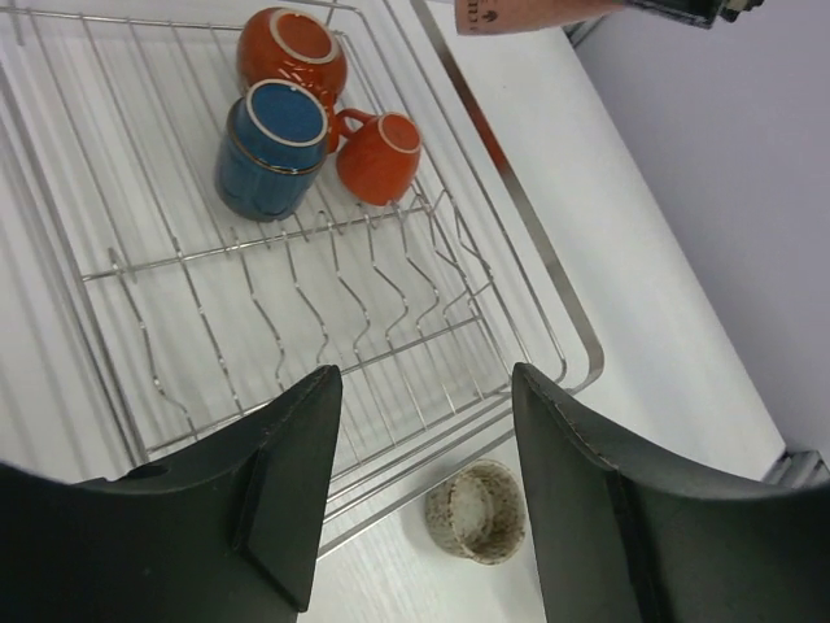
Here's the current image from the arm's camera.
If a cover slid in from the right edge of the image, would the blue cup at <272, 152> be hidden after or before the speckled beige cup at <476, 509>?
after
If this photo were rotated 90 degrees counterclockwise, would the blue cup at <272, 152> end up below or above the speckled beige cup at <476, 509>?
below
